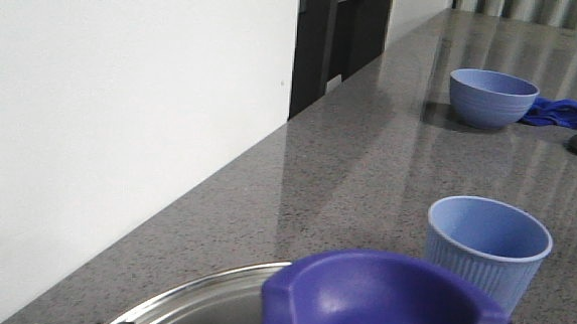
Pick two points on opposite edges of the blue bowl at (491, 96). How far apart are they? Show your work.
Real span: about 13.6 cm
Edges: (449, 95), (532, 105)
Span in the image = sqrt((532 - 449)^2 + (105 - 95)^2) = 84 px
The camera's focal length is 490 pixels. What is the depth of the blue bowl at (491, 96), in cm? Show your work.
Depth = focal length * real span / span in the image = 490 * 13.6 / 84 = 79.3 cm
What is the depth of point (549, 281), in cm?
48.7
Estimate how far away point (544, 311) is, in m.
0.446
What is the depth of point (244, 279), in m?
0.223
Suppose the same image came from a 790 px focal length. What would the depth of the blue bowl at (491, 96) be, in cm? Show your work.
Depth = focal length * real span / span in the image = 790 * 13.6 / 84 = 127.9 cm
